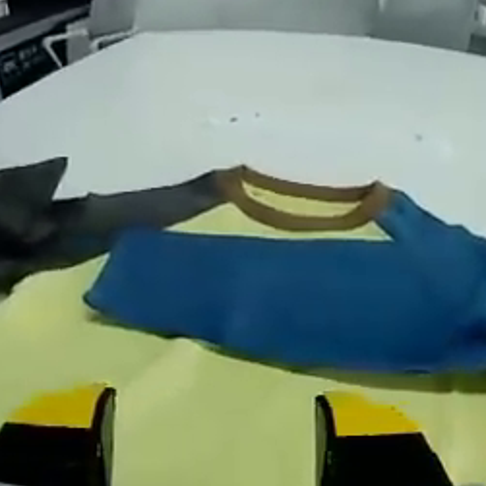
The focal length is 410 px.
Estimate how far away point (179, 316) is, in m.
0.241
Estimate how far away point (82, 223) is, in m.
0.329
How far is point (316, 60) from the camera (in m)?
0.707
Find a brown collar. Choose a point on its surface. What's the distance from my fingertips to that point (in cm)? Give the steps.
Where the fingertips would meet: at (240, 374), depth: about 12.8 cm
Brown collar: at (368, 198), depth: about 31.8 cm
Ahead = object depth - fingertip depth = 31.8 - 12.8 = 19.0 cm
Right of the fingertips: about 12.2 cm
Down from the fingertips: about -6.3 cm
Total distance = sqrt(ahead^2 + right^2 + down^2) = sqrt(19.0^2 + 12.2^2 + (-6.3)^2) = 23.4 cm
